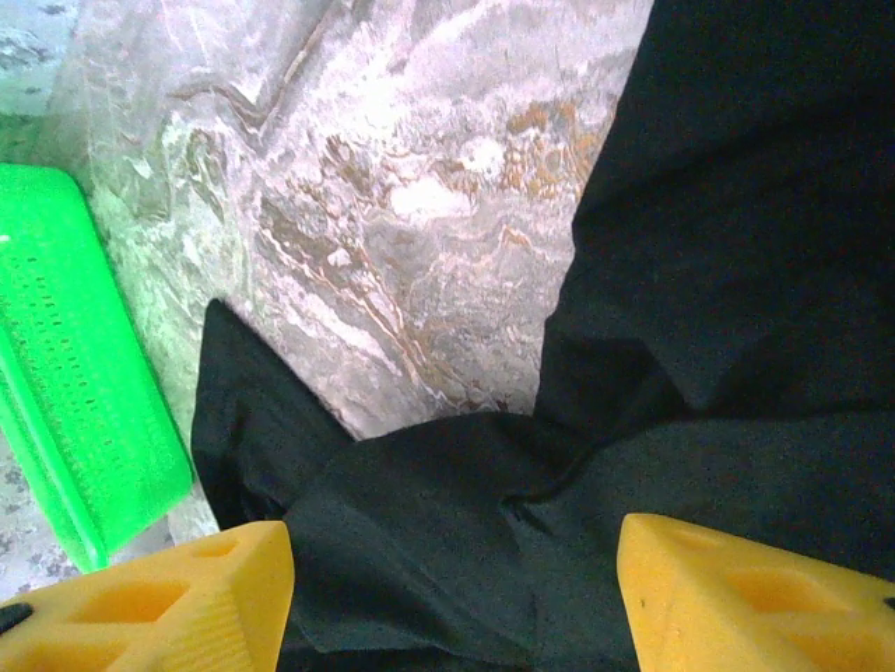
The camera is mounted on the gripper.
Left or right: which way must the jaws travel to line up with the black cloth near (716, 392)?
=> right
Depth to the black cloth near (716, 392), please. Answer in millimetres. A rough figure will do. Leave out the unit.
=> 121
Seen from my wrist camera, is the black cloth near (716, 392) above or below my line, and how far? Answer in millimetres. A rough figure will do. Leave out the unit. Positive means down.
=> -9
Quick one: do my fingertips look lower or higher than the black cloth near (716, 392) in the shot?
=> lower
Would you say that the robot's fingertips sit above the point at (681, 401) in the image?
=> no
